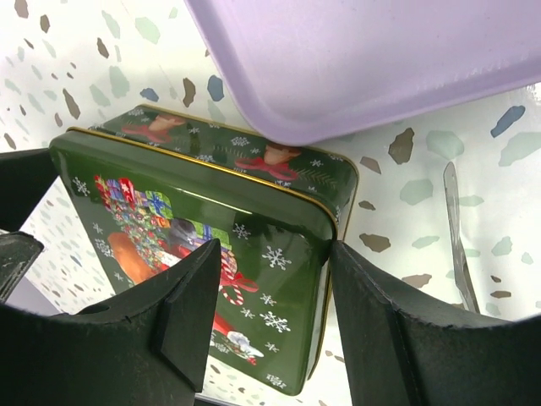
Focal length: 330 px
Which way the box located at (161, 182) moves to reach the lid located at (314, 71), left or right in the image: right.
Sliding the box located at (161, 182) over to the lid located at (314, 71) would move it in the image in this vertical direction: up.
